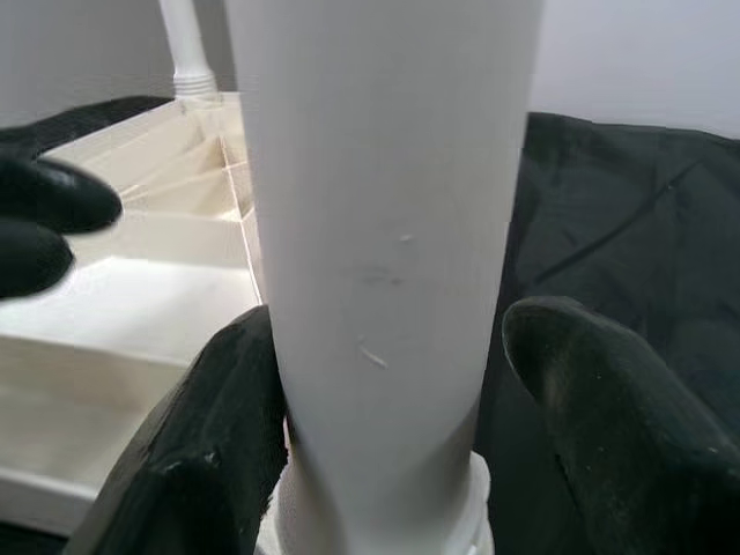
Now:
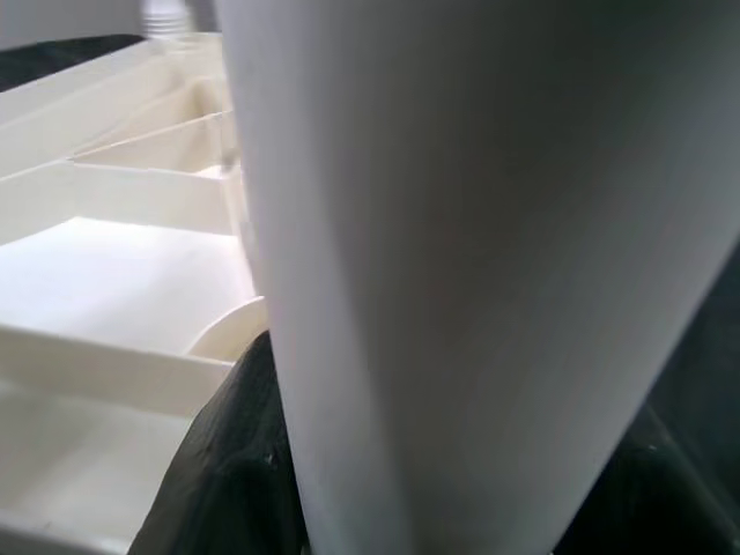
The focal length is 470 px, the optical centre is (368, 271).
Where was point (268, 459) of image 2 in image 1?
on the gripper
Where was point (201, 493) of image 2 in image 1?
on the gripper
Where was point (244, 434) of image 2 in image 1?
on the gripper
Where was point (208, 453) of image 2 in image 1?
on the gripper
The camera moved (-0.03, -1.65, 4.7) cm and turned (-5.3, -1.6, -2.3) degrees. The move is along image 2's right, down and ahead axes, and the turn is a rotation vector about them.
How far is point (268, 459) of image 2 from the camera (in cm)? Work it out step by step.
In image 1: it moves with the camera, so can't triangulate
Depth ≈ 5.8 cm
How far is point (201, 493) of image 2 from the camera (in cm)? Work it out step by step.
In image 1: it moves with the camera, so can't triangulate
Depth ≈ 5.5 cm
